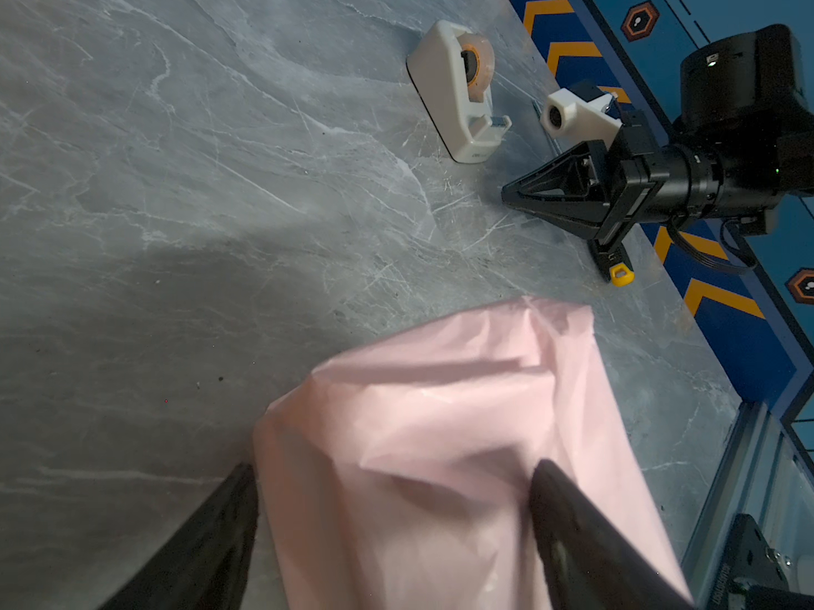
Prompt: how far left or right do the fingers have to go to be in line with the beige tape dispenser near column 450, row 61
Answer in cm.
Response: About 5.4 cm to the right, I think.

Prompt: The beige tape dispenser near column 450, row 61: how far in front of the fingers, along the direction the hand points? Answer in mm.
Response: Looks like 315 mm.

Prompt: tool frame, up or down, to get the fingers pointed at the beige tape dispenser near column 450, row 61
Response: It's up.

